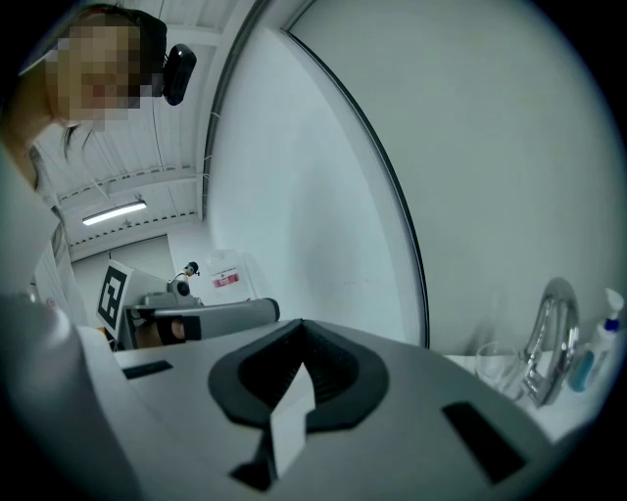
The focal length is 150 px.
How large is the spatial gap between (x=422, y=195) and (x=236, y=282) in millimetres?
1089

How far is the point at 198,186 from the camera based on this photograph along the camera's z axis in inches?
71.81

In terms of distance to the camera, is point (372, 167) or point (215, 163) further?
point (215, 163)

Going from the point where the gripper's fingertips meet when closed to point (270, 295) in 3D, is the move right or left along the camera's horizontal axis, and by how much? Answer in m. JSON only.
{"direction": "left", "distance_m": 0.235}

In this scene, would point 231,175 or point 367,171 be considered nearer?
point 367,171

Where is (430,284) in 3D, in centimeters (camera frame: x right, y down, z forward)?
(33.5, 10.2, 34.5)

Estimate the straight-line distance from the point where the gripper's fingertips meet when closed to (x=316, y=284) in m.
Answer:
0.394

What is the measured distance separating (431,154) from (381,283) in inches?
13.67

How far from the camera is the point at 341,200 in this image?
0.352 meters

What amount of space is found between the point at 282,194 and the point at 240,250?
2.478ft

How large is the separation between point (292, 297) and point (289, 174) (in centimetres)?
50.6

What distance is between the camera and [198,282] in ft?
8.026

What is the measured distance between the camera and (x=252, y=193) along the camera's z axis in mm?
714

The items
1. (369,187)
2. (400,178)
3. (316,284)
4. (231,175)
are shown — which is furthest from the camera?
(231,175)

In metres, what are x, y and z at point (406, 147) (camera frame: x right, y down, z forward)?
(0.254, -0.272, 0.313)

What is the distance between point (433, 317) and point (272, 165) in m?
0.766

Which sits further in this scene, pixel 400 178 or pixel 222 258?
pixel 222 258

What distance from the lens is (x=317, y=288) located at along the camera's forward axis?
19.53 inches

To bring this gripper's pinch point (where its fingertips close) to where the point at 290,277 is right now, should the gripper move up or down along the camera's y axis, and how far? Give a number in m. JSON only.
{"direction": "down", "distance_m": 0.071}

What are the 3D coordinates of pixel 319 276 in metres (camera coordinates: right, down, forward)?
(0.026, 0.093, 0.476)

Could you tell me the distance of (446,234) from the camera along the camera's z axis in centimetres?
29.4

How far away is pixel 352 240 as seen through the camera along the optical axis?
35.4 cm

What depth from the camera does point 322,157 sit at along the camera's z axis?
14.14 inches

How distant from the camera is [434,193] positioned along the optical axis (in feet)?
0.966

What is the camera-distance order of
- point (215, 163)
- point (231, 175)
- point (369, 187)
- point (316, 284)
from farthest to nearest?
point (215, 163) → point (231, 175) → point (316, 284) → point (369, 187)

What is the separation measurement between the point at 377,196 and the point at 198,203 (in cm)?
297.4

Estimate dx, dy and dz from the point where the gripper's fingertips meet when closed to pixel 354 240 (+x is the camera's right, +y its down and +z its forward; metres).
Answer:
(0.110, -0.072, 0.244)
